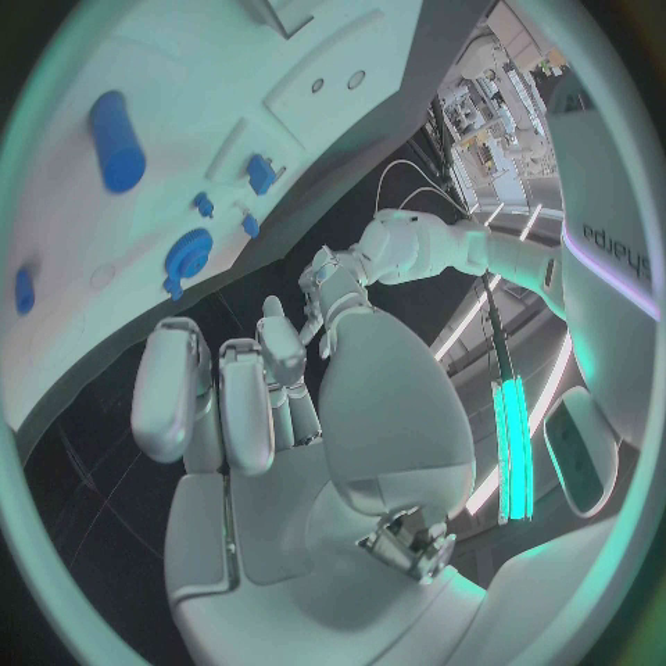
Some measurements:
Q: Find the real distance, not the image one, between the spot at (190, 224) and the spot at (336, 185). Answer in inches.
A: 15.7 inches.
Q: Distance, the spot at (268, 211) to the spot at (226, 207)? Answer in inches.
A: 4.5 inches.
Q: Along the viewing direction, how far away is the spot at (268, 211)? Answer in inches.
A: 11.0 inches.
